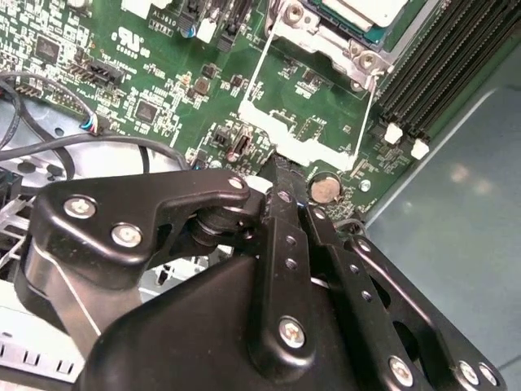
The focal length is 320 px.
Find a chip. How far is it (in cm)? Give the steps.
Pixel: (147, 112)
Opposite edges: (138, 108), (155, 117)
Size in pixels = sqrt((155 - 138)^2 + (117 - 108)^2) = 19 px
Real size: about 1.1 cm
Depth = focal length * real size / size in pixels = 320 * 1.1 / 19 = 18.5 cm
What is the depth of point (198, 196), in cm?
9.6
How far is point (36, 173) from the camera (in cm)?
22.5
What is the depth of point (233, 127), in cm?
19.7
